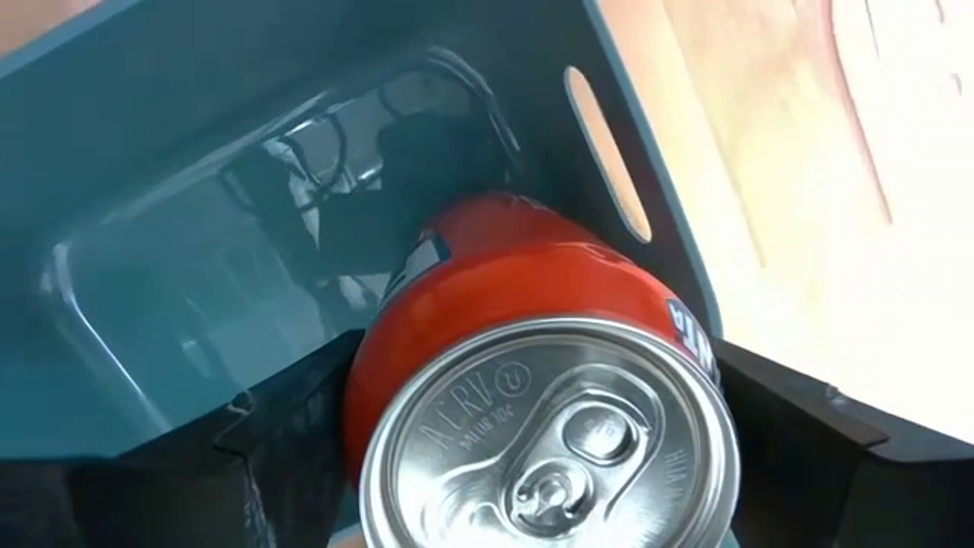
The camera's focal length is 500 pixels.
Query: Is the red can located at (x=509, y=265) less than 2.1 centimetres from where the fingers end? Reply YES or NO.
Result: NO
